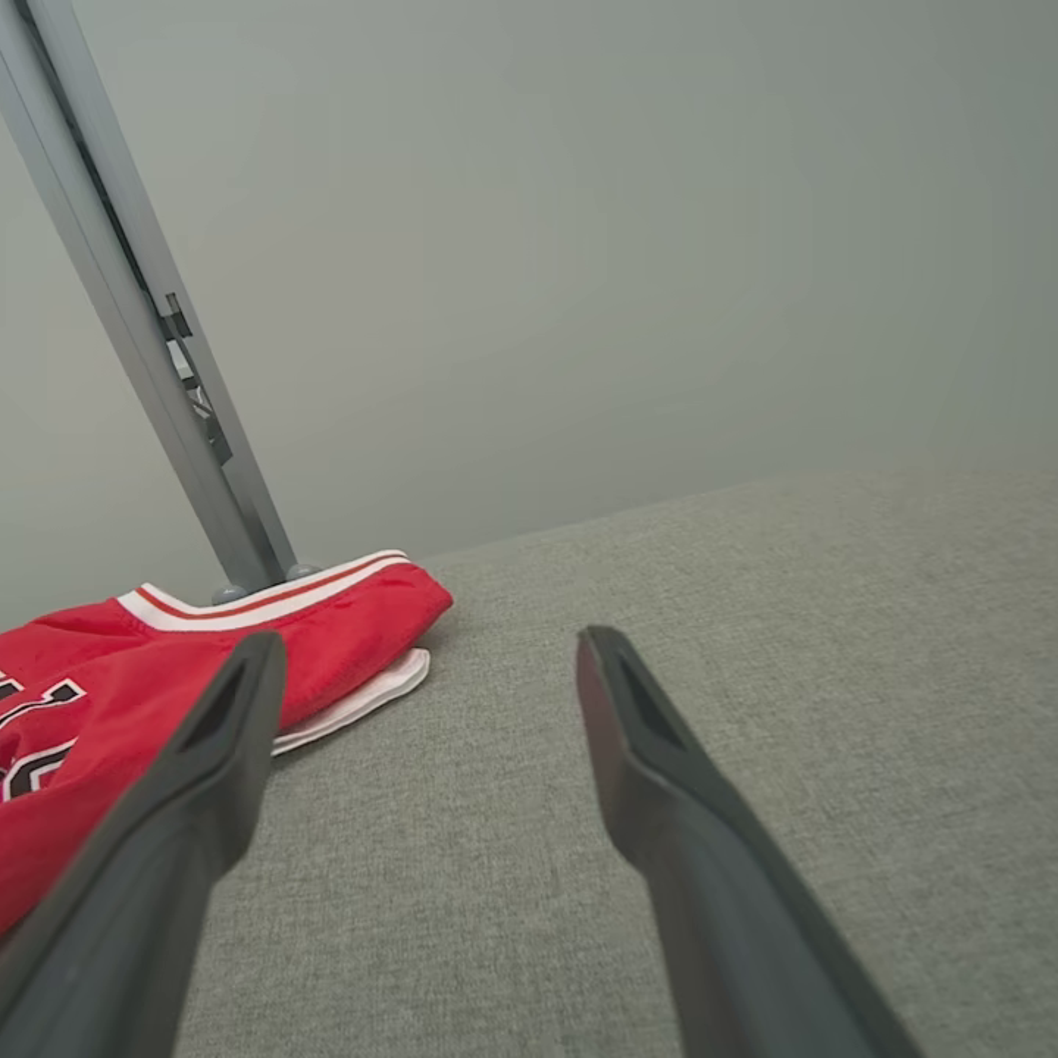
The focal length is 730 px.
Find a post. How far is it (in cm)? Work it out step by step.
Location: (137, 293)
Edges: (91, 303), (177, 268)
Size in the image = sqrt((177 - 91)**2 + (303 - 268)**2) = 93 px
True size ~ 7.3 cm
Depth = focal length * true size / size in the image = 730 * 7.3 / 93 = 57.3 cm
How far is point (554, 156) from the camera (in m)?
0.508
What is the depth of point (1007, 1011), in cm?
13.7
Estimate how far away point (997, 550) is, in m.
0.263
